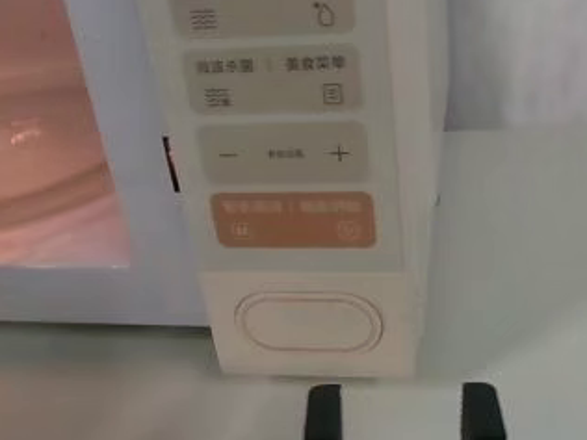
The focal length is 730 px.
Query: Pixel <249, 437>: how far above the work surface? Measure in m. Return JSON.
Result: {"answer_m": 0.000}
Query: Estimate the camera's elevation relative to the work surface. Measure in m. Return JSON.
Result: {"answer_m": 0.219}
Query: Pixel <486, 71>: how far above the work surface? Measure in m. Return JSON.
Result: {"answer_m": 0.016}
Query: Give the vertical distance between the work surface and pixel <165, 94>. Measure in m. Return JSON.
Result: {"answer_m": 0.136}
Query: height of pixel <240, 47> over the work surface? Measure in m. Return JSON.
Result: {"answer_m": 0.151}
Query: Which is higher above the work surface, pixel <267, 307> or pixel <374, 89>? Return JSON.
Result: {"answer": "pixel <374, 89>"}
